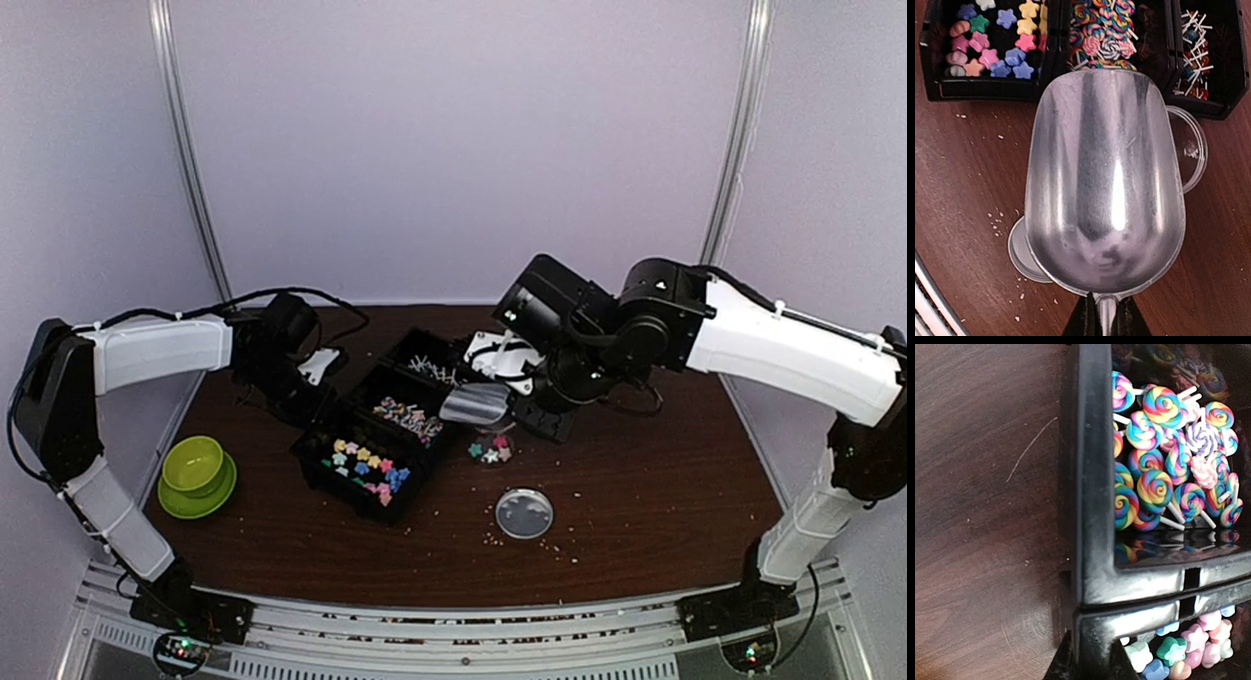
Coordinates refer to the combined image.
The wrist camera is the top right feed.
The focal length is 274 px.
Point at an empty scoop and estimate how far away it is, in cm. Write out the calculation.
Position in the image: (1106, 193)
Endpoints: (1026, 186), (1184, 231)
Span in the image = sqrt((1184 - 1026)**2 + (231 - 186)**2) = 164 px
Actual span ~ 5.9 cm
Depth = focal length * actual span / span in the image = 274 * 5.9 / 164 = 9.9 cm
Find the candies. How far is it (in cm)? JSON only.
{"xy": [1099, 29], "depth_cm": 29.8}
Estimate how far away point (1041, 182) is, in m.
0.095
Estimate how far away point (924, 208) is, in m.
0.262
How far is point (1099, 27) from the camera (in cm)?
29.8
